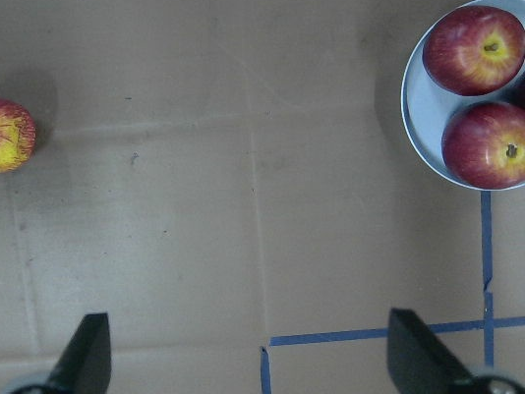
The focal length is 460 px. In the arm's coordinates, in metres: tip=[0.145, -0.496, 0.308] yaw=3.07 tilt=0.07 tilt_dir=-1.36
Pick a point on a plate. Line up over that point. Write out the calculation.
Plate: pixel (428, 106)
Where the gripper would land: (233, 204)
Error right in the image ≈ 0.194 m
Error up in the image ≈ 0.095 m
Image right, in the arm's axes = (cos(yaw), sin(yaw)) = (cos(3.07), sin(3.07)) = (-0.997, 0.072)
Image up, in the arm's axes = (-sin(yaw), cos(yaw)) = (-0.072, -0.997)
Move = error right * image right + error up * image up = 0.194 * (-0.997, 0.072) + 0.095 * (-0.072, -0.997) = (-0.200, -0.081) m
New position = tip + move = (0.145, -0.496) + (-0.200, -0.081) = (-0.055, -0.577) m
Distance to move = sqrt((-0.200)^2 + (-0.081)^2) = 0.216 m
Lined up already (within 0.02 m)? 0.216 >= 0.02, so no
